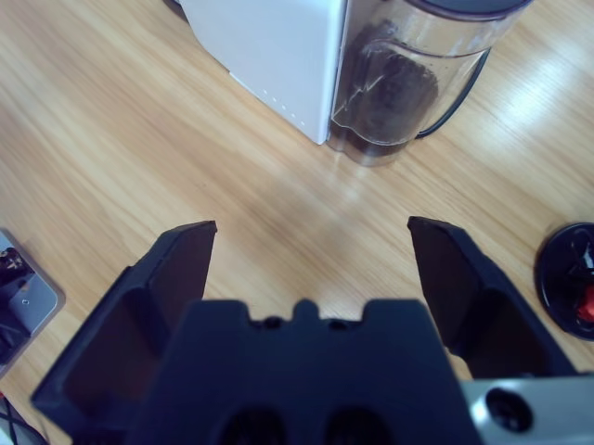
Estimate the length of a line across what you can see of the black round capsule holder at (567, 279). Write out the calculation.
True size ≈ 9.7 cm
Edge pixels: (563, 226), (563, 330)
Size in the image = 330 − 226 = 104 px
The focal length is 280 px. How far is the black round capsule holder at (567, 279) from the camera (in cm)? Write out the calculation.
Depth = focal length × true size / size in the image = 280 × 9.7 / 104 = 26.1 cm
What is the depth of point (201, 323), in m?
0.052
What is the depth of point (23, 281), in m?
0.244
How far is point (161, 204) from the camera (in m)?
0.268
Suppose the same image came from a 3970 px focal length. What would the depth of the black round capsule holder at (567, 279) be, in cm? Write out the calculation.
Depth = focal length × true size / size in the image = 3970 × 9.7 / 104 = 370.3 cm
